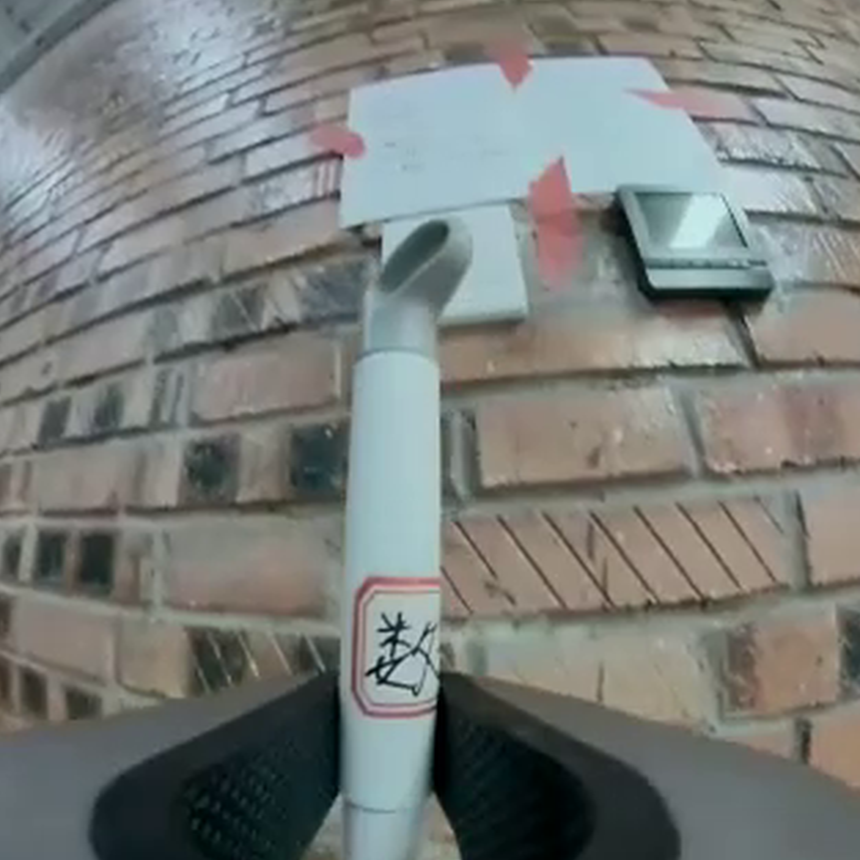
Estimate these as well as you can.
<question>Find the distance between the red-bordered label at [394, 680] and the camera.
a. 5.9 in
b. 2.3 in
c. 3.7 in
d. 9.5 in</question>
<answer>c</answer>
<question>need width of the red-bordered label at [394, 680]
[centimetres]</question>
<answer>2.1 cm</answer>
